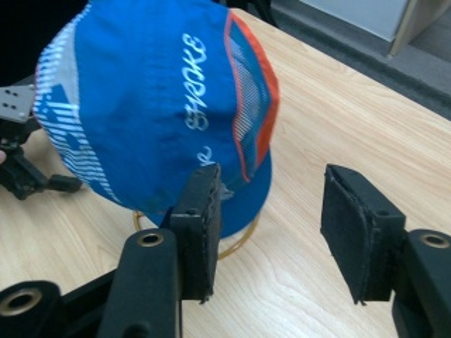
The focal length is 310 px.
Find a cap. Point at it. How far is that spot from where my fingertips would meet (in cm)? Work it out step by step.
Where the fingertips would meet: pixel (270, 186), depth ≈ 11.2 cm
Cap: pixel (152, 106), depth ≈ 16.3 cm
Forward = object depth − fingertip depth = 16.3 − 11.2 = 5.1 cm
Right of the fingertips ≈ -5.9 cm
Down from the fingertips ≈ -4.0 cm
Total distance = √(forward² + right² + down²) = √(5.1² + (-5.9)² + (-4.0)²) = 8.8 cm
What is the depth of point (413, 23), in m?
1.386
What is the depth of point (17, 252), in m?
0.366
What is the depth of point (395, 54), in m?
1.466
